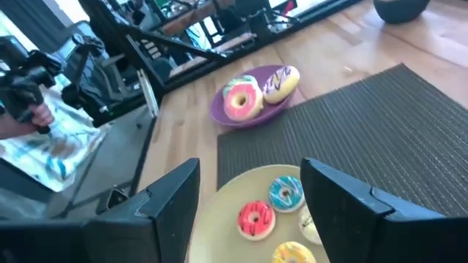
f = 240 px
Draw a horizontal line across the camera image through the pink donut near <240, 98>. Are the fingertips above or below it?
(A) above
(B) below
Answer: B
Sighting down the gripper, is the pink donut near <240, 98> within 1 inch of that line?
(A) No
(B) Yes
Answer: A
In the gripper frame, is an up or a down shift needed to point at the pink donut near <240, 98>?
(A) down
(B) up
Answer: A
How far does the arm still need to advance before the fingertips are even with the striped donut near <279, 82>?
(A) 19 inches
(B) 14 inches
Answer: B
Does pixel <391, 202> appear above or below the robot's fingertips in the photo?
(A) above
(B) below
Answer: B
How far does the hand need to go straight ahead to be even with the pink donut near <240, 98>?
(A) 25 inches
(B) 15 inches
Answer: B
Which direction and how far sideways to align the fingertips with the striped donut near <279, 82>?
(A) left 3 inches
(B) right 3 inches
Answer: B
